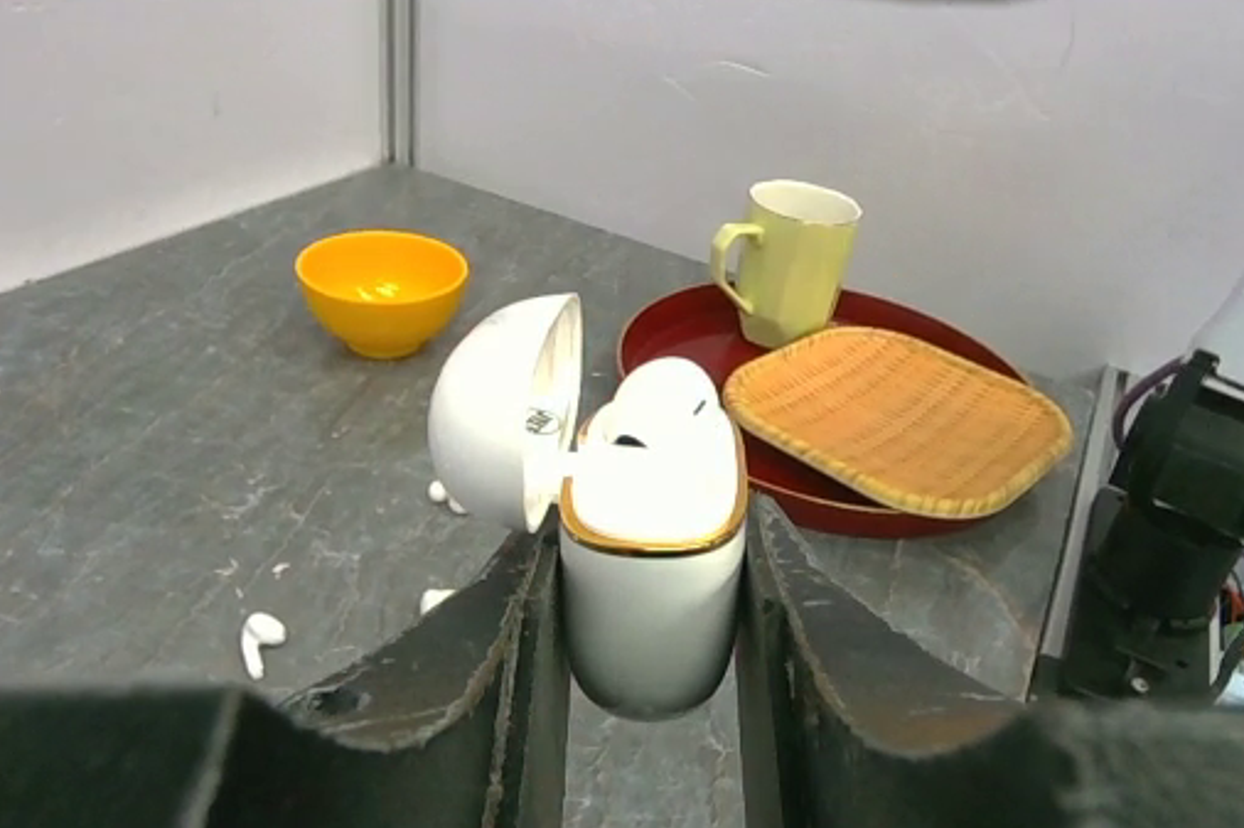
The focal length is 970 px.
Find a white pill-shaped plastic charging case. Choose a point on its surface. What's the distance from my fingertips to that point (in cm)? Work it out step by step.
Where the fingertips would meet: pixel (659, 520), depth ≈ 14.9 cm
White pill-shaped plastic charging case: pixel (652, 507), depth ≈ 11.1 cm
Ahead = object depth - fingertip depth = 11.1 - 14.9 = -3.8 cm
Right of the fingertips ≈ 0.0 cm
Down from the fingertips ≈ -0.6 cm
Straight-line distance = √(ahead² + right² + down²) = √((-3.8)² + 0.0² + (-0.6)²) = 3.8 cm
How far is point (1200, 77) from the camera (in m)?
0.683
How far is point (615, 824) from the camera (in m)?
0.384
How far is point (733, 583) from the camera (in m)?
0.113
